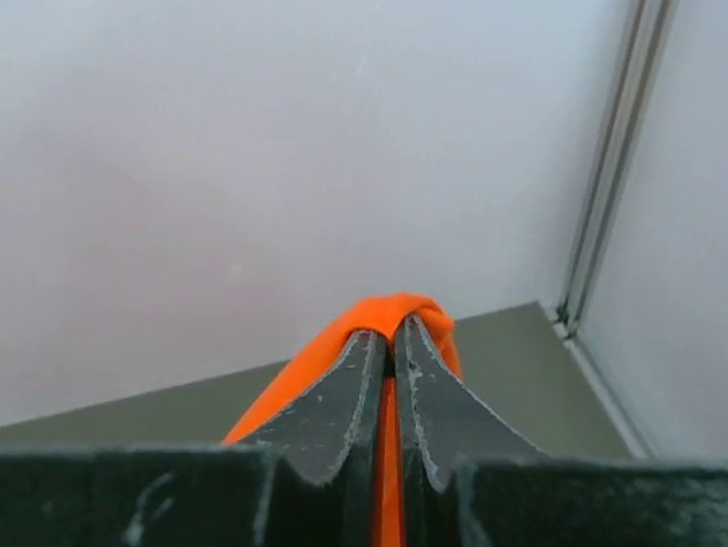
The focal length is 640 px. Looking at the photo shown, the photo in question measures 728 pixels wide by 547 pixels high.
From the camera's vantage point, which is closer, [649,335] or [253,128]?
[253,128]

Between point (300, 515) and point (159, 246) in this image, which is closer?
point (300, 515)

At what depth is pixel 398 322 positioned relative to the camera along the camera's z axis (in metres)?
0.13

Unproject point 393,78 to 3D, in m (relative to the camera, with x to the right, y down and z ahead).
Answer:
(0.028, -0.179, 0.574)

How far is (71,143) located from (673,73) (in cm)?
55.3

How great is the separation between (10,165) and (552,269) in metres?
0.62

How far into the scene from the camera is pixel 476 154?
0.66 meters

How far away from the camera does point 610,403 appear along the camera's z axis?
2.516 ft

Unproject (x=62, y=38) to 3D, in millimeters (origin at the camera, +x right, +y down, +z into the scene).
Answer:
(-227, -178, 482)

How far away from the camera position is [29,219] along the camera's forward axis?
0.58m

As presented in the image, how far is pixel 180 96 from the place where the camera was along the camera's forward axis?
53.7 cm

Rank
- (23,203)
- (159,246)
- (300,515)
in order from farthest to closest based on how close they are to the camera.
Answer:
(159,246), (23,203), (300,515)

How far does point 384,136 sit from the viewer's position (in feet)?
2.02

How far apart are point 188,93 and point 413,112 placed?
0.679 ft

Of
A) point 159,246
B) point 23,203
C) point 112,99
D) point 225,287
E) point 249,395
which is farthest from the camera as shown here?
point 249,395

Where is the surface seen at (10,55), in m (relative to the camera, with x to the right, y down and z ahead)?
(-0.265, -0.164, 0.483)

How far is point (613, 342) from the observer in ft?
2.63

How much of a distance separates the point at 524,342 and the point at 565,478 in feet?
2.66

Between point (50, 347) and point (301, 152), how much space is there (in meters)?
0.35

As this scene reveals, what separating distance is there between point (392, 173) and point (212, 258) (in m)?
0.20

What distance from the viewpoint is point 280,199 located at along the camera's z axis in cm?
63.9

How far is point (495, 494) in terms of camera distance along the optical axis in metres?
0.03

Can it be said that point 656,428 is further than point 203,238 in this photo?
Yes
